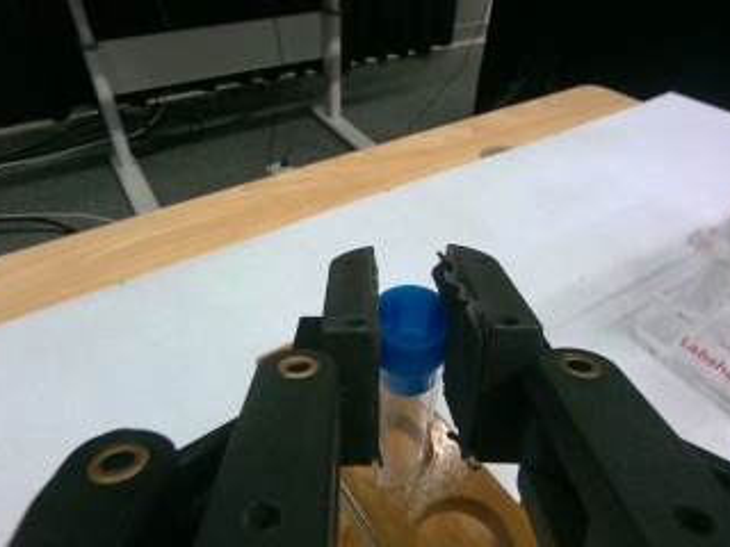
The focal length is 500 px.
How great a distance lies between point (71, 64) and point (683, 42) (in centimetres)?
187.4

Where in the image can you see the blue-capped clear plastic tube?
(409, 377)

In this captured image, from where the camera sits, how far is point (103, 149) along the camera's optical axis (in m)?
1.703

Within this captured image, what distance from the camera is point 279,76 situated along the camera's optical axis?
7.045 ft

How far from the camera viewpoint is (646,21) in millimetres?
1078

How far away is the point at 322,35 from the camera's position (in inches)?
66.26

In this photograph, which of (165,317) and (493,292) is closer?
(493,292)

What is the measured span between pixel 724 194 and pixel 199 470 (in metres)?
0.463

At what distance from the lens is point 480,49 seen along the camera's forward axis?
260.1 cm

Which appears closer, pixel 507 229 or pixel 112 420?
pixel 112 420

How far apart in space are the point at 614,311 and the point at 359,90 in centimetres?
202.8

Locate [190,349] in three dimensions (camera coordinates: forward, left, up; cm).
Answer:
(26.2, 9.2, -4.1)

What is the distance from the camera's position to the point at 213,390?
0.797 feet

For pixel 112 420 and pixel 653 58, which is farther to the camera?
pixel 653 58

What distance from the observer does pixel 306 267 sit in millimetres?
314

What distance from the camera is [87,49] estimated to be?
1.306 m

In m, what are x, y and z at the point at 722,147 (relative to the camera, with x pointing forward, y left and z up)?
(0.459, -0.333, 0.118)

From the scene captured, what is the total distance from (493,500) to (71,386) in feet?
0.702
